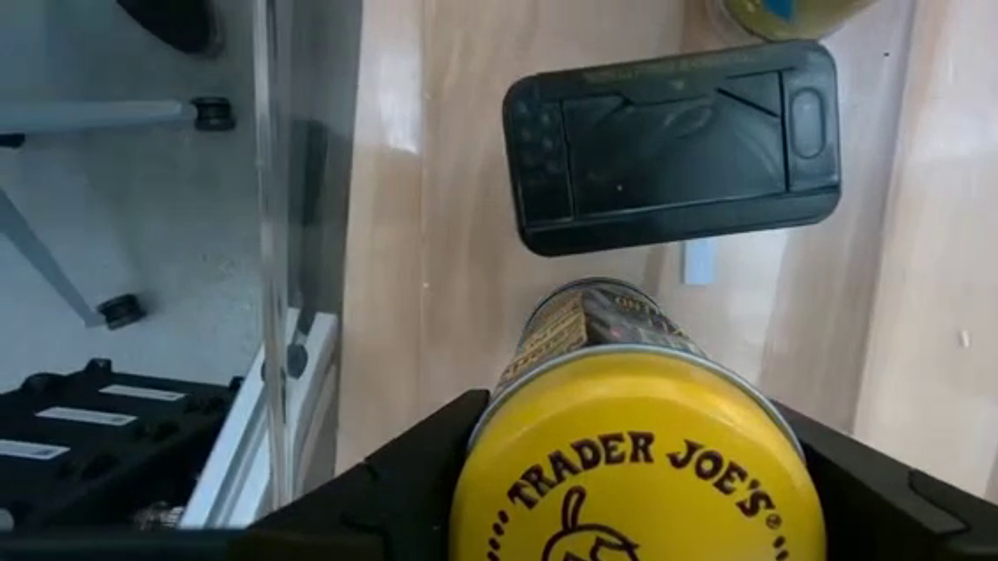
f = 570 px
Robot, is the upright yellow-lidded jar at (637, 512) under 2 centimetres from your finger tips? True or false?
False.
